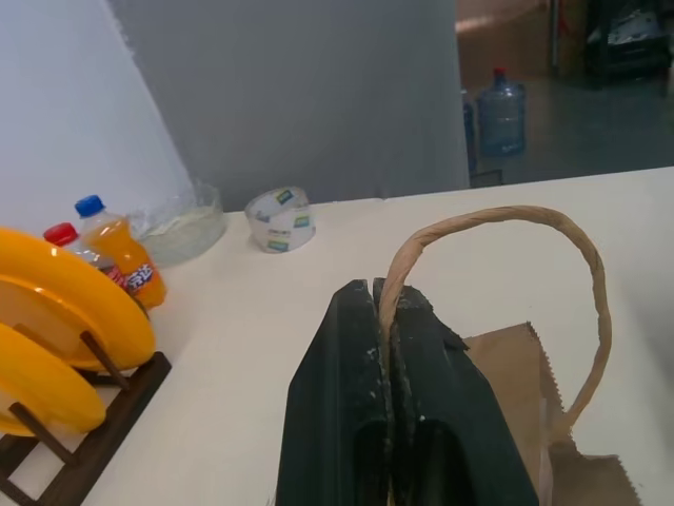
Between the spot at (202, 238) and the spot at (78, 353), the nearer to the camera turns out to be the spot at (78, 353).
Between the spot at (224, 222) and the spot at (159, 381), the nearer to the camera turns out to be the spot at (159, 381).
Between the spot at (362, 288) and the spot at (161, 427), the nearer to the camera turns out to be the spot at (362, 288).
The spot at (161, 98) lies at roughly 29 in from the camera.
